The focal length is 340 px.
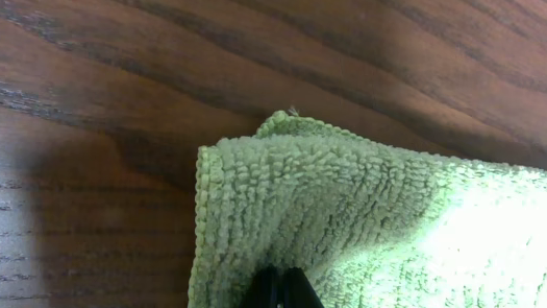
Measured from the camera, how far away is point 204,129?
0.08 m

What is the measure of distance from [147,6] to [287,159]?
46 mm

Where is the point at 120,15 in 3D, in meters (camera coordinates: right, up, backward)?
(-0.032, 0.029, -0.071)

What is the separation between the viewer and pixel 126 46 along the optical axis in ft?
0.24

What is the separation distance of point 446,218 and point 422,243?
0.01m

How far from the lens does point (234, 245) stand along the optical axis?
0.08m

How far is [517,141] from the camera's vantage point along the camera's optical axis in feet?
0.46

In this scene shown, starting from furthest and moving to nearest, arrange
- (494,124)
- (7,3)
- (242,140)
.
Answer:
(494,124) → (242,140) → (7,3)

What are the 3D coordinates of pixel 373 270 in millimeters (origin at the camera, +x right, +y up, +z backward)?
(31, -37, -105)

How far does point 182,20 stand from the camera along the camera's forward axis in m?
0.08

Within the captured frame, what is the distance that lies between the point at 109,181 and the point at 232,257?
0.03 meters

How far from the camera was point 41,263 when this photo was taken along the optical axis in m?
0.07

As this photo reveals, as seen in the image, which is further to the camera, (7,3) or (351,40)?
(351,40)

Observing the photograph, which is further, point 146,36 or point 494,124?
point 494,124

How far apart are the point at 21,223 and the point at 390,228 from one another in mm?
93

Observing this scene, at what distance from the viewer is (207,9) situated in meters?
0.08

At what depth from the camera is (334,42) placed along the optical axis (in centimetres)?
9.4

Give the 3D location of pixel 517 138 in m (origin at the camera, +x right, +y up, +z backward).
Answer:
(0.102, 0.006, -0.139)

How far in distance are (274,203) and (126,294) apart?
0.04m

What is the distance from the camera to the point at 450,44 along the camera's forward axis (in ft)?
0.37

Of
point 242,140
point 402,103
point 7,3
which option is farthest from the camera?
point 402,103

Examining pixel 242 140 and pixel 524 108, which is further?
pixel 524 108

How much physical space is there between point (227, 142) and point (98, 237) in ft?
0.12
